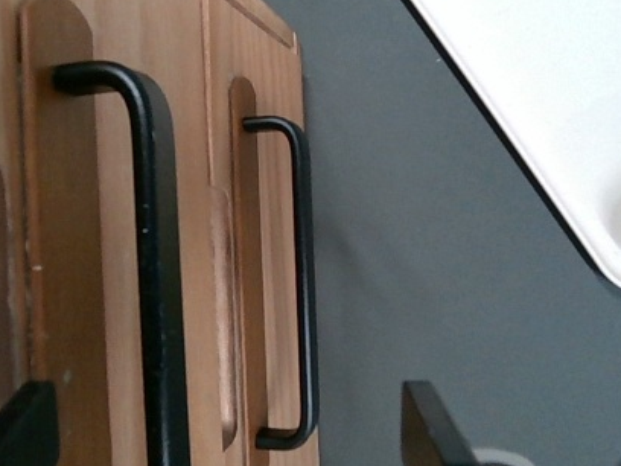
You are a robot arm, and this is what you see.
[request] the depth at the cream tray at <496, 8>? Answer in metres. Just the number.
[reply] 0.381
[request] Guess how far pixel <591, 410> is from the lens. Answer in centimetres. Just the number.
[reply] 38.9
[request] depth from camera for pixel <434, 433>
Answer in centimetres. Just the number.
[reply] 11.7
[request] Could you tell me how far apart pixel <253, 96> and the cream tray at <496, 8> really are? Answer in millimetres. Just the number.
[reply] 180
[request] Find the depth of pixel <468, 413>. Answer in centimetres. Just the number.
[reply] 40.9
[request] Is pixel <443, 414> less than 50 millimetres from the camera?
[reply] nope
